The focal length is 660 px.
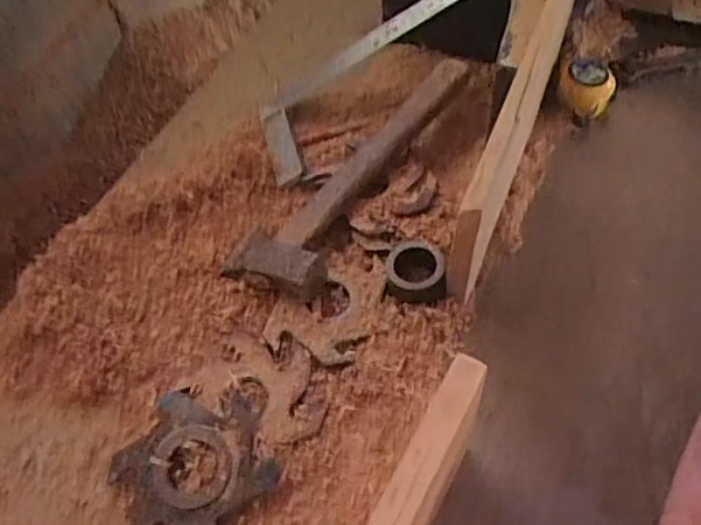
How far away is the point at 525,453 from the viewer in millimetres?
472

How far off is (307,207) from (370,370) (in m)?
0.166

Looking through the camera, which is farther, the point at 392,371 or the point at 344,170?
the point at 344,170

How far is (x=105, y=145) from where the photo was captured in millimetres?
1325

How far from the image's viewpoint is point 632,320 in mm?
541

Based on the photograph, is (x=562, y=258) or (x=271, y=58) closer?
(x=562, y=258)

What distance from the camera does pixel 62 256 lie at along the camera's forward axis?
546 millimetres

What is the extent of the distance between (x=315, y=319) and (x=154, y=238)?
173mm

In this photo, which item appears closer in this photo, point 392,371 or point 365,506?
point 365,506

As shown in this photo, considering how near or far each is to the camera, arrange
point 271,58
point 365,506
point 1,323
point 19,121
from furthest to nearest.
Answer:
point 19,121
point 271,58
point 1,323
point 365,506

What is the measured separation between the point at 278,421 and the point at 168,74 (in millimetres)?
1120

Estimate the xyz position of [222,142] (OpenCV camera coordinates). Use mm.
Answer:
(-121, -113, 636)

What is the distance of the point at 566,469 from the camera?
0.466 m

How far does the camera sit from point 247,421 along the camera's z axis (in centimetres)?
47.6

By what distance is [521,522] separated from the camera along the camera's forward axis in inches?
17.64

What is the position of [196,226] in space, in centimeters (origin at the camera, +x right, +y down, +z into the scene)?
(-13.5, -3.1, 59.0)

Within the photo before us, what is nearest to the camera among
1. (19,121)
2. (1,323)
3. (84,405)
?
(84,405)

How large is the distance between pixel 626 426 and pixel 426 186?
0.260m

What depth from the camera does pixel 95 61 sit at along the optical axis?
1.323 m

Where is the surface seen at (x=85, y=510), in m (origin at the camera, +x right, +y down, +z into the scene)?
(-0.182, 0.171, 0.462)

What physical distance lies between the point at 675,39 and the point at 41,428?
701 millimetres

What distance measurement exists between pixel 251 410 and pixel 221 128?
0.296 metres

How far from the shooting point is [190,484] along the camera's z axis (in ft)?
1.485
